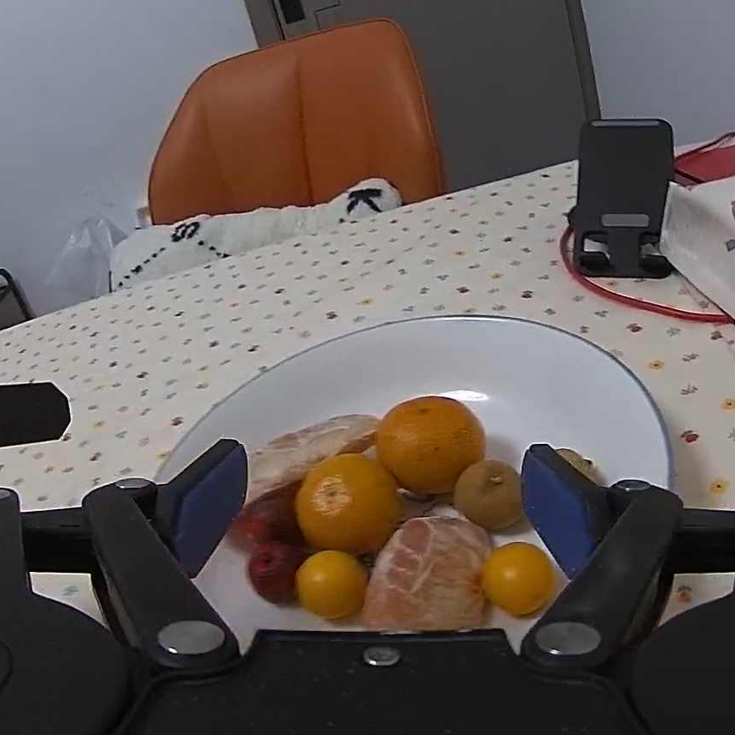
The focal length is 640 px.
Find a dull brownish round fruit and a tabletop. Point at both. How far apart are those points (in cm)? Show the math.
Dull brownish round fruit: pixel (488, 494), depth ≈ 22.4 cm
Tabletop: pixel (329, 283), depth ≈ 48.3 cm
Offset across the image ≈ 11.4 cm
Depth offset = 48.3 - 22.4 = 25.9 cm
Total distance = √(offset across the image² + depth offset²) = √(11.4² + 25.9²) = 28.3 cm
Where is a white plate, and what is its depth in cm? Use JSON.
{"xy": [533, 361], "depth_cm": 28.1}
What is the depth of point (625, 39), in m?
1.41
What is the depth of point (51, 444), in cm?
38.2
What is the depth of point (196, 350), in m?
0.44
